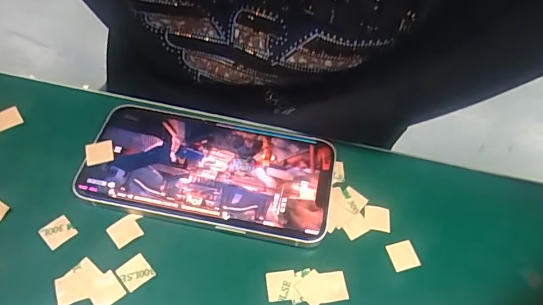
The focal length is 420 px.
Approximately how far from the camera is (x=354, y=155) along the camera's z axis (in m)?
0.266

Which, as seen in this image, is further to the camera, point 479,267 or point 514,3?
point 479,267

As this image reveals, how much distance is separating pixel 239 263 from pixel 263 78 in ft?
0.383

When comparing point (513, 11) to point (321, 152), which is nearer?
point (513, 11)

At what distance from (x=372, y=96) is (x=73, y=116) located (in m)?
0.191

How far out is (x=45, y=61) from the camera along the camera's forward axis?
1.345 m

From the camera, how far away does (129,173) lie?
0.803 feet

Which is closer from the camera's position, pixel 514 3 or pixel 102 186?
pixel 514 3

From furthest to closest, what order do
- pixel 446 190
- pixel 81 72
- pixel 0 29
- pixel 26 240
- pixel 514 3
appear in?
pixel 81 72
pixel 0 29
pixel 446 190
pixel 26 240
pixel 514 3

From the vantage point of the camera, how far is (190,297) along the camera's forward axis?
0.215 metres

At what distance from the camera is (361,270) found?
9.02 inches

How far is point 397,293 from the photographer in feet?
0.737

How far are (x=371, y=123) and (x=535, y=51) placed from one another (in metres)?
0.093

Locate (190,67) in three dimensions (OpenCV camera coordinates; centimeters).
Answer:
(-5.6, -5.8, 28.9)

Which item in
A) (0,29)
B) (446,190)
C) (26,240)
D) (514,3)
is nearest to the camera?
(514,3)

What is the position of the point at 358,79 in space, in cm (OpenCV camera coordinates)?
(5.5, -4.6, 26.8)

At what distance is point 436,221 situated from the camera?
0.823 feet

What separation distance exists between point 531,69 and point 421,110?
0.057 meters

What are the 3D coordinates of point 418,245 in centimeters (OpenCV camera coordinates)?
(8.4, 5.3, 24.1)

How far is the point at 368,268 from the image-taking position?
0.756ft

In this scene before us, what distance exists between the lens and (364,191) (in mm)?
258

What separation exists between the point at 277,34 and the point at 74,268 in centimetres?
17.0

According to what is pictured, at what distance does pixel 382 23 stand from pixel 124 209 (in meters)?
0.171
